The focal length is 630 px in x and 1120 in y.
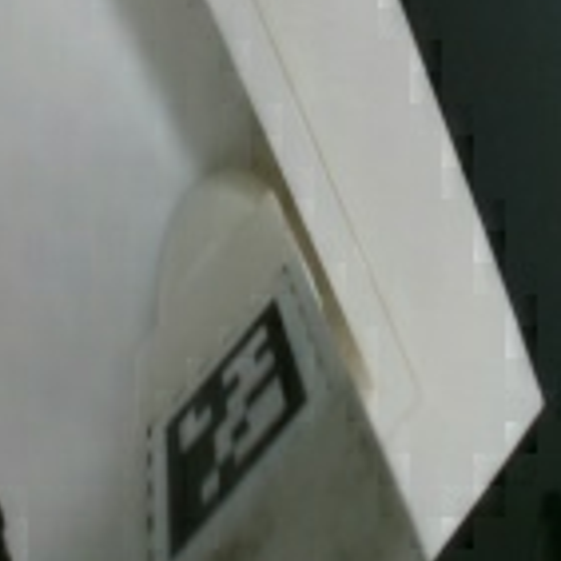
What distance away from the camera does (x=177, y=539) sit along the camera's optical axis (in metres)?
0.081

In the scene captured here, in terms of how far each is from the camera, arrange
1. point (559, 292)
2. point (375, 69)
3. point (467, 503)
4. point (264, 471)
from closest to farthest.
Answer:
point (264, 471) → point (375, 69) → point (467, 503) → point (559, 292)

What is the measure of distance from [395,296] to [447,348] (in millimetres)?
13

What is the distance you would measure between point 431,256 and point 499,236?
0.043 m

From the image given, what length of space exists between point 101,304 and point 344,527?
0.092 meters

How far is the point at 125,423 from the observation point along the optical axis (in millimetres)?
149

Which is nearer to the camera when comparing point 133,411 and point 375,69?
point 375,69

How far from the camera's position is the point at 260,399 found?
0.085 m

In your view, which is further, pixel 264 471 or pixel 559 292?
pixel 559 292

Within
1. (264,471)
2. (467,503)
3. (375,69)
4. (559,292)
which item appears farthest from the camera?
(559,292)

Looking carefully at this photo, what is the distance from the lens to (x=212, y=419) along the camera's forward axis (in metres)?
0.090

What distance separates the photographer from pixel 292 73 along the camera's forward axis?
11.6 cm

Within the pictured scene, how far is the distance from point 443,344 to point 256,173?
4.5 centimetres

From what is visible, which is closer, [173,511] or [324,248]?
[173,511]

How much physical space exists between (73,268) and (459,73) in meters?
0.094

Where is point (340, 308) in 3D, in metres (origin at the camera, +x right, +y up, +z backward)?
(0.012, -0.003, -0.128)

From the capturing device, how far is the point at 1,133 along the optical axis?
13.2 centimetres

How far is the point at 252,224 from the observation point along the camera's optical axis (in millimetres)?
114

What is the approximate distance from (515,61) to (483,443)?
0.054 m

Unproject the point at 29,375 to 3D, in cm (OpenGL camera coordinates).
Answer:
(-5.8, -1.3, -14.3)

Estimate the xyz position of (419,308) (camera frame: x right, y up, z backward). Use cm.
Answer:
(2.8, -0.3, -13.0)

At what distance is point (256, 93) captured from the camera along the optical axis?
0.377 ft

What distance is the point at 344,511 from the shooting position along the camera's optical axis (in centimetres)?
6.7
